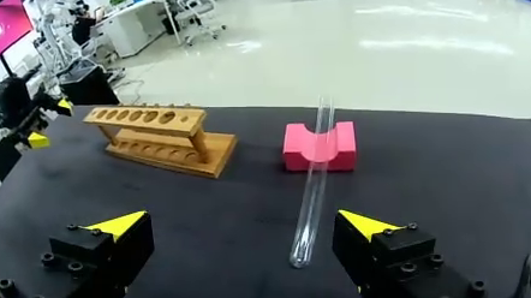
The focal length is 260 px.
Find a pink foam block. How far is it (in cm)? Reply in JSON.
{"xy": [304, 147], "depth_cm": 27.9}
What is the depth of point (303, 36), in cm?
254.1
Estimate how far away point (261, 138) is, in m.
0.350
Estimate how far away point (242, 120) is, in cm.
39.0
